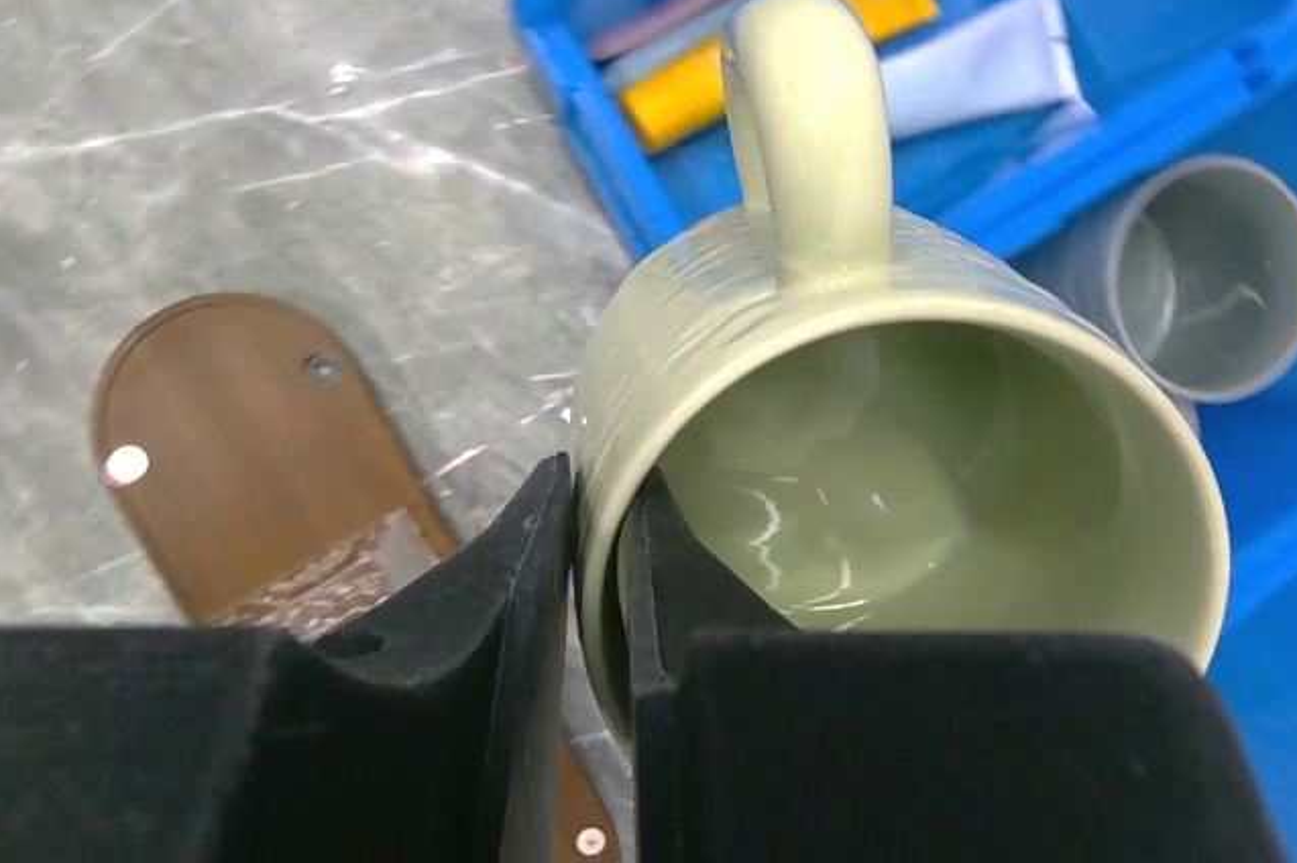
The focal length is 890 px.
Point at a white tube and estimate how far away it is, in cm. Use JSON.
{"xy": [994, 68], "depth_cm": 38.1}
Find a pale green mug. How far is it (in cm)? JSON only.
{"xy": [921, 450], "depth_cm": 18.4}
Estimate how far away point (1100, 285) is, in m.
0.320
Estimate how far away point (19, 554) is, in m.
0.348
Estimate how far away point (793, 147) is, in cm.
11.6
